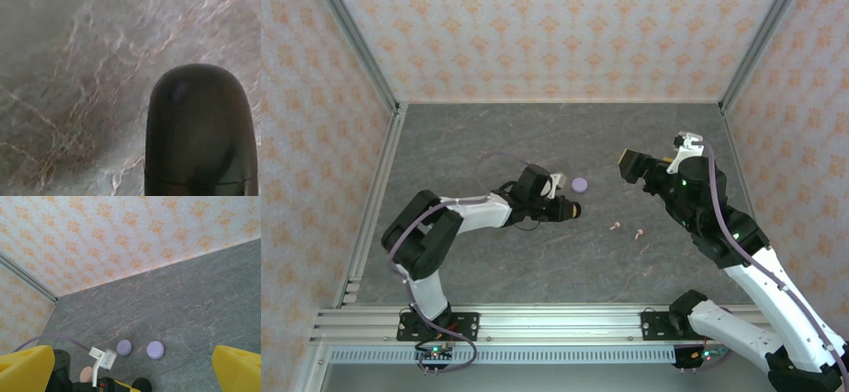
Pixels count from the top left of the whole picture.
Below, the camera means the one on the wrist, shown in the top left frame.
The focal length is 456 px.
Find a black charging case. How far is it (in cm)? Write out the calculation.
Pixel: (198, 159)
Opposite edges: (144, 189), (258, 189)
Size in pixels = 258 - 144 = 114 px
Actual size ≈ 1.9 cm
Depth = focal length * actual size / size in pixels = 456 * 1.9 / 114 = 7.6 cm
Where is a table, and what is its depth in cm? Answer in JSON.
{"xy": [5, 78], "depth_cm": 11.3}
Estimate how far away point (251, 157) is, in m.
0.080
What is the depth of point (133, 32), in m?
0.138
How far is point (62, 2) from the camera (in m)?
0.124
